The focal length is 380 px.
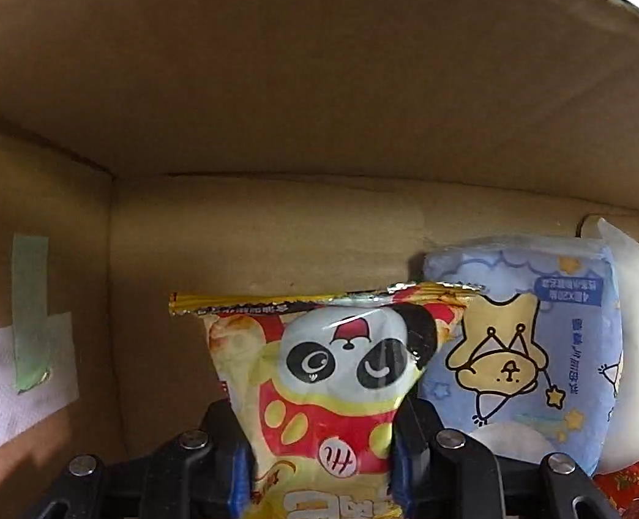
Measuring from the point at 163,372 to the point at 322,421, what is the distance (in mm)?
85

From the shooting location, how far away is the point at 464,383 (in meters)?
0.120

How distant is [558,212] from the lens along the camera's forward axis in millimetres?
142

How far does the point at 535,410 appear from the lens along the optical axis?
104 millimetres

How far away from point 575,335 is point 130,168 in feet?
0.515

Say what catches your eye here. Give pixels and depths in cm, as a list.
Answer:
- panda snack bag [334, 393]: 7.7 cm
- blue cartoon pack [518, 362]: 10.7 cm
- cardboard box [316, 56]: 6.1 cm

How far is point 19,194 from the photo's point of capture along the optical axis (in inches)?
2.93

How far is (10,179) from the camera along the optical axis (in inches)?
2.74

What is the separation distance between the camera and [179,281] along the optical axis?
0.437 ft

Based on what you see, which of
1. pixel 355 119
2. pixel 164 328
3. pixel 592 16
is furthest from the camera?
pixel 164 328

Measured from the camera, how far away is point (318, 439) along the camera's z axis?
7.5cm

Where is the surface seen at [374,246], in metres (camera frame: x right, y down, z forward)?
(0.020, -0.005, 0.138)

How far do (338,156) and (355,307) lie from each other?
0.176 feet

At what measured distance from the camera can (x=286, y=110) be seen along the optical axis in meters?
0.083

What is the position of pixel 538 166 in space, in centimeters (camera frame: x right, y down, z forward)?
(7.4, -3.2, 10.9)

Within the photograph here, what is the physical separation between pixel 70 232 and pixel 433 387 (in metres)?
0.135

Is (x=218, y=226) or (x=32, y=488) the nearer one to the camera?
(x=32, y=488)

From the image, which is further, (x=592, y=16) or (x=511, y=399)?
(x=511, y=399)
